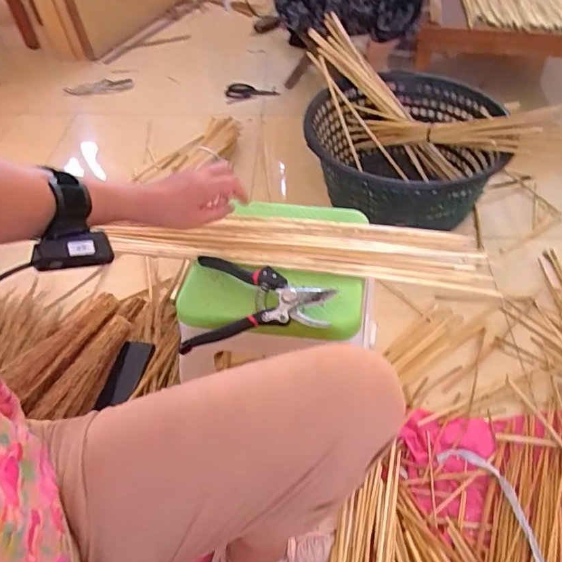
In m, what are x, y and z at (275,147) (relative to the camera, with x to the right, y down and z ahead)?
(-0.002, -0.435, 1.575)

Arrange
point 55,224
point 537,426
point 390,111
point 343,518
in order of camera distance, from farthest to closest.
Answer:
point 390,111 → point 537,426 → point 343,518 → point 55,224

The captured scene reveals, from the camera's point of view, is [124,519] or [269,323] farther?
[269,323]

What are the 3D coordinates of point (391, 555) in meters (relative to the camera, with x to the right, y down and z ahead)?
(0.168, 0.414, 0.625)

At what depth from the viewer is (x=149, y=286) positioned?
1.058 metres

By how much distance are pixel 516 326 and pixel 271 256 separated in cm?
59.5

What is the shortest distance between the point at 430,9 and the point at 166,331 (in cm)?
134.6

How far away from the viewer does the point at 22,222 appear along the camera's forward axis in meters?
0.471

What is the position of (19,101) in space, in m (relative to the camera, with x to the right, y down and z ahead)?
(-0.919, -0.631, 1.837)

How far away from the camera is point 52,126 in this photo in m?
1.746

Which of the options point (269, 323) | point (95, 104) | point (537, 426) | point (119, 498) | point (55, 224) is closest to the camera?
point (119, 498)

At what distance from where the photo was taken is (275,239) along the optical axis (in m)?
0.651

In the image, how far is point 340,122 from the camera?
1259 millimetres

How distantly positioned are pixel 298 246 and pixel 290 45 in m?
1.601

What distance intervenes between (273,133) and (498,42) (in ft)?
2.497

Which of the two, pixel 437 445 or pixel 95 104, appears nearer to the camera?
pixel 437 445

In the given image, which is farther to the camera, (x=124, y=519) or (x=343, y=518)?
(x=343, y=518)

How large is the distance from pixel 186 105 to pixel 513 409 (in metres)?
1.475

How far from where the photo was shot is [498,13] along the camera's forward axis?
4.736 feet

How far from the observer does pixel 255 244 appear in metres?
0.646

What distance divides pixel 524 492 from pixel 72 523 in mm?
653

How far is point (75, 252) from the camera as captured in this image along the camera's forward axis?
0.481m

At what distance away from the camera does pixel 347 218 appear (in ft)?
2.236
